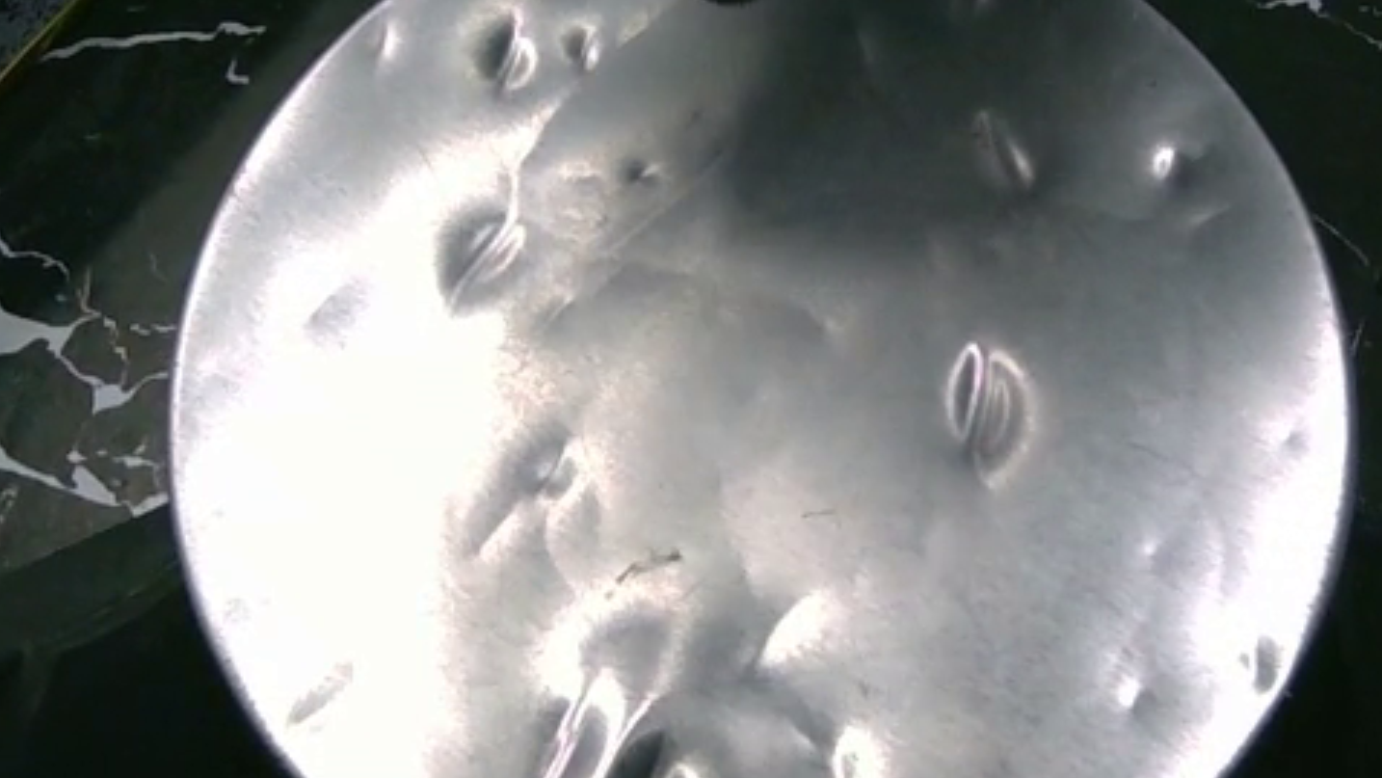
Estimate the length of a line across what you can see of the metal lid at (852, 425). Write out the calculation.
Physical size ~ 7.6 cm
Edge pixels: (174, 425), (1345, 425)
Size in pixels = 1345 - 174 = 1171 px
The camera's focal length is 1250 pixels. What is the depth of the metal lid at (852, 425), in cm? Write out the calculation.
Depth = focal length * physical size / size in pixels = 1250 * 7.6 / 1171 = 8.1 cm
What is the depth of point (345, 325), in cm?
8.6
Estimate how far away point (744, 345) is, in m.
0.083
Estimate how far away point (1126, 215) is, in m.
0.085
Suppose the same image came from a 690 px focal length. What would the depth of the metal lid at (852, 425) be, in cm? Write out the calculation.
Depth = focal length * physical size / size in pixels = 690 * 7.6 / 1171 = 4.5 cm
